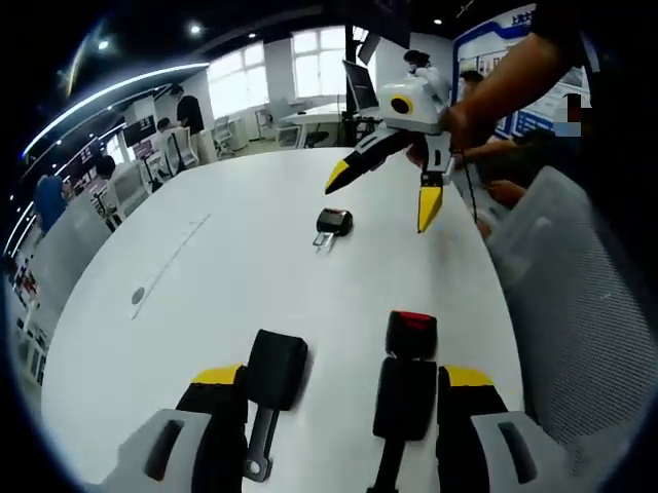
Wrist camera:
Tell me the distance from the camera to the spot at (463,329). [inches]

about 8.4 inches

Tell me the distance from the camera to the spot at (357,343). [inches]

about 8.5 inches

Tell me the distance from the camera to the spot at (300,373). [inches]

about 7.3 inches

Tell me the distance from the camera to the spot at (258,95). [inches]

about 125.6 inches

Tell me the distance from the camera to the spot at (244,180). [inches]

about 22.0 inches

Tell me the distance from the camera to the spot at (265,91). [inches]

about 124.2 inches

